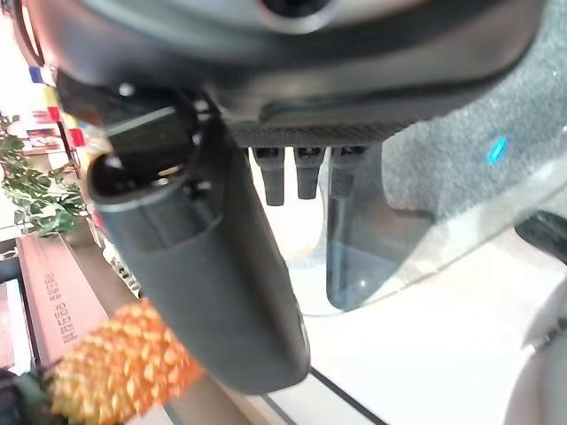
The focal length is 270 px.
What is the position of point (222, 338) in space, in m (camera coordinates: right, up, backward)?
(-0.015, -0.029, -0.066)

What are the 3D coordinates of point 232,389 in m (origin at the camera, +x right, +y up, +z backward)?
(-0.015, -0.051, -0.081)

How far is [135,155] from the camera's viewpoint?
52 mm

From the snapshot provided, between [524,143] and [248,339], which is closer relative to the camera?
[248,339]

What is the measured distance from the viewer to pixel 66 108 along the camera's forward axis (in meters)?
0.05

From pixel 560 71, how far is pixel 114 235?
0.26 meters

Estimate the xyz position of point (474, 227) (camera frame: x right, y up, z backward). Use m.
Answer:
(0.170, -0.006, -0.237)

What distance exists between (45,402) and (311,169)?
0.27m

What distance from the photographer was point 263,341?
0.232ft

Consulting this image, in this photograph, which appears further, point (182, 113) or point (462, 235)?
point (462, 235)

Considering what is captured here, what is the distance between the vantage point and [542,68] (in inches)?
6.67

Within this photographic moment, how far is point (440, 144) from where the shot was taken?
0.703 ft

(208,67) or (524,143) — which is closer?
(208,67)

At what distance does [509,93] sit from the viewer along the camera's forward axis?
0.595ft

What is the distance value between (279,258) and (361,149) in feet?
0.22

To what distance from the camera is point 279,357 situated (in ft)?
0.25

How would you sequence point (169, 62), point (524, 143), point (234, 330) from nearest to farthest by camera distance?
point (169, 62)
point (234, 330)
point (524, 143)

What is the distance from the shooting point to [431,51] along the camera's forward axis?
0.140ft

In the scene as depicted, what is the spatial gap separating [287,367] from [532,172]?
23.9cm

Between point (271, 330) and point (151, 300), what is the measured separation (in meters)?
0.03

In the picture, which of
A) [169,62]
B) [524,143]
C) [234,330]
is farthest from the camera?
[524,143]

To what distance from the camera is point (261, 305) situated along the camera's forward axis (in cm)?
6.6
